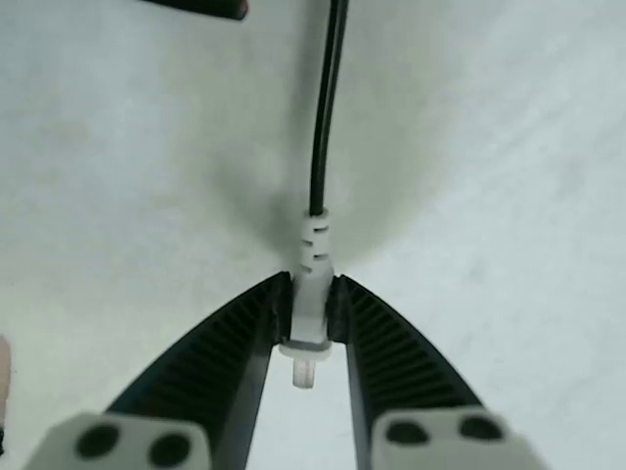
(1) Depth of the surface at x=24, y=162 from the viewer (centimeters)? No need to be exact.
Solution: The surface at x=24, y=162 lies at roughly 12cm from the camera.
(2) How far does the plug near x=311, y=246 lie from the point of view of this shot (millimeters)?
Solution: The plug near x=311, y=246 sits 117mm from the camera.
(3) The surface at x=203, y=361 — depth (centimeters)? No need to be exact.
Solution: Measured from the camera, the surface at x=203, y=361 is 9cm away.
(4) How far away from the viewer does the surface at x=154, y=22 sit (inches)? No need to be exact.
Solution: Seen from the camera, the surface at x=154, y=22 lies at a depth of 4in.
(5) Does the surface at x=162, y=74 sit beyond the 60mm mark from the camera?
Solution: yep
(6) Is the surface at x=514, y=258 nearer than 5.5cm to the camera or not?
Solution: nope
